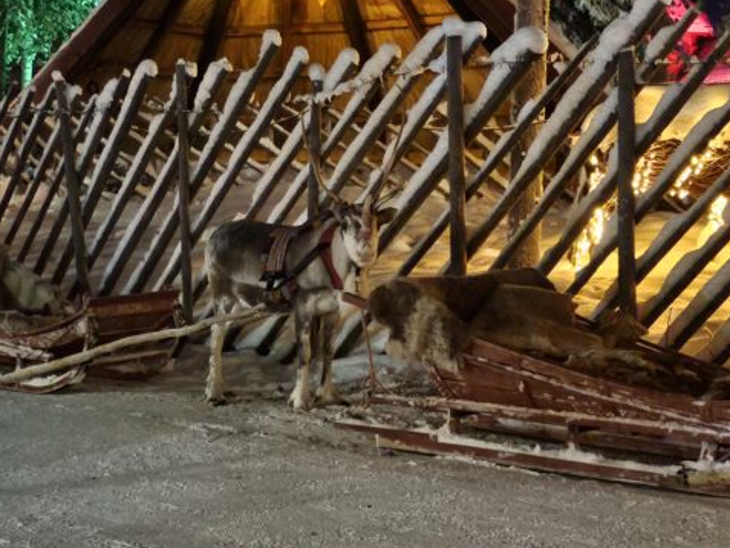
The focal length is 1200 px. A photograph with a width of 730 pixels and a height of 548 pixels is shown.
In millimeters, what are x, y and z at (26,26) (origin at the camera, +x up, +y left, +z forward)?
(5056, 6929, 24350)

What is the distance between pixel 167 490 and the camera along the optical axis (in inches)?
217

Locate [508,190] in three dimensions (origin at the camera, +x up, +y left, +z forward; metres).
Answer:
(0.56, -0.96, 8.10)

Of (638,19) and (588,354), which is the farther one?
(638,19)

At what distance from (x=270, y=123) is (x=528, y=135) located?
280 centimetres

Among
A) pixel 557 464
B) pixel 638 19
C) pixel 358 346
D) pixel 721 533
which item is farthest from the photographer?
pixel 358 346

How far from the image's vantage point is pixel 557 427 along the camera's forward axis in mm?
5848

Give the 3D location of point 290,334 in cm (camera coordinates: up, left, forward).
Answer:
(-47, 59, 929)

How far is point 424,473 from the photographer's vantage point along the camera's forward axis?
19.4 feet

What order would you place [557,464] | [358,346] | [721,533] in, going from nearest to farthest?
[721,533] < [557,464] < [358,346]

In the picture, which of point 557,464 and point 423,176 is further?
point 423,176

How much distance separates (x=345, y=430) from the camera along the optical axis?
699 cm

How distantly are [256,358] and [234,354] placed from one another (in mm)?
299

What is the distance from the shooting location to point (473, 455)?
20.2 ft

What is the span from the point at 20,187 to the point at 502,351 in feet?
28.5

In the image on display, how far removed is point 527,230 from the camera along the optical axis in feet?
26.3

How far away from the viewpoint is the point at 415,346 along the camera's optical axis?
617cm

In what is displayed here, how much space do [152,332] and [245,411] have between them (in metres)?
1.04

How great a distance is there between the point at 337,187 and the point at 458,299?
2686 mm

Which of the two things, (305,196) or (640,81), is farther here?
(305,196)

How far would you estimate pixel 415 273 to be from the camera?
9.95 meters

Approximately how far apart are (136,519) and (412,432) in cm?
187

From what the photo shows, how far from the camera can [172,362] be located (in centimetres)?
946
